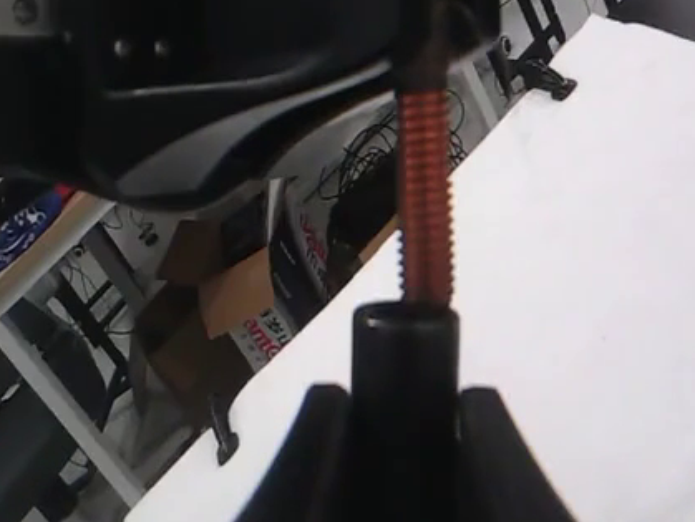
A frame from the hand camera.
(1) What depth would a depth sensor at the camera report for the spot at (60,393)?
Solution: 144.1cm
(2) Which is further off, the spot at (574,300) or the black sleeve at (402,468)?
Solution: the spot at (574,300)
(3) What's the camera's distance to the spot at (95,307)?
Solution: 210.0cm
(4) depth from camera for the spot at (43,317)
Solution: 168.8cm
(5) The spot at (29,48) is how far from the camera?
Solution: 15.0cm
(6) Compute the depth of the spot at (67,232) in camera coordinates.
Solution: 132.6cm
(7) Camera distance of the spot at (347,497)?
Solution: 11.3cm
